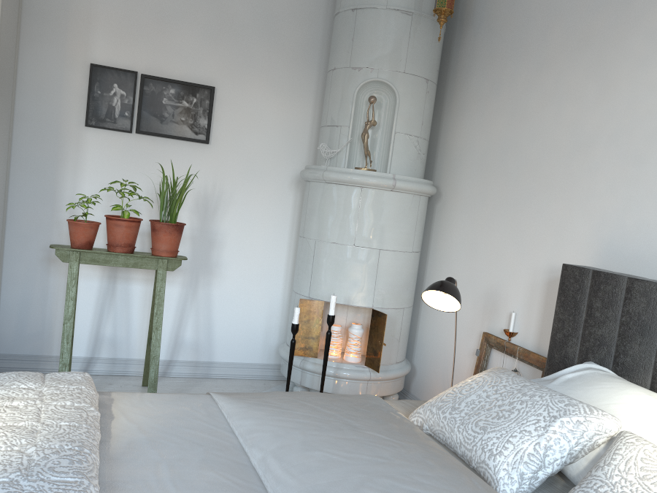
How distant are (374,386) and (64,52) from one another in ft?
8.09

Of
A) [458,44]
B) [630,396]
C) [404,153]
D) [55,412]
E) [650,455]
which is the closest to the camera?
[650,455]

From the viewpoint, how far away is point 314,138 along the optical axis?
405 centimetres

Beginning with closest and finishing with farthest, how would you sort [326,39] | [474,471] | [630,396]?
[474,471]
[630,396]
[326,39]

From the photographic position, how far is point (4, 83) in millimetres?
3068

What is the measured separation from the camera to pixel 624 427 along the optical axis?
164 cm

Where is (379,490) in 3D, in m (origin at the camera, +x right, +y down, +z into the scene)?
(0.10, 0.49, 1.27)

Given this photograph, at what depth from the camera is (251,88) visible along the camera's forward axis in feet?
12.8

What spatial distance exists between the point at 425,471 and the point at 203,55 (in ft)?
9.89

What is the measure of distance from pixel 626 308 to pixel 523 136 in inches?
46.2

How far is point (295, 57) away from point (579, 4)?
172cm

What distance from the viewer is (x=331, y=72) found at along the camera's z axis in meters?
3.59

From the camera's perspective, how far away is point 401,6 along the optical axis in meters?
3.38

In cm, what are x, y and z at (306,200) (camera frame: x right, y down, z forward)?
(-12, -26, 363)

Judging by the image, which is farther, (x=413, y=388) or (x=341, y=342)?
(x=413, y=388)

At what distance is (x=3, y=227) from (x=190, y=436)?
231 cm

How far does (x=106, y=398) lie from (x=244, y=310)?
2.20 metres

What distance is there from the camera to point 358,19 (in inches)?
135

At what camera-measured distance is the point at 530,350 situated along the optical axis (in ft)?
9.36

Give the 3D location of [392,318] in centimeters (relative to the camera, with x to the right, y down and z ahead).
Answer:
(35, 39, 350)

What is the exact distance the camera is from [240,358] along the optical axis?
405 centimetres

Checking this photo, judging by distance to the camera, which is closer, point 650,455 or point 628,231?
point 650,455

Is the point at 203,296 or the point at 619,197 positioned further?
the point at 203,296
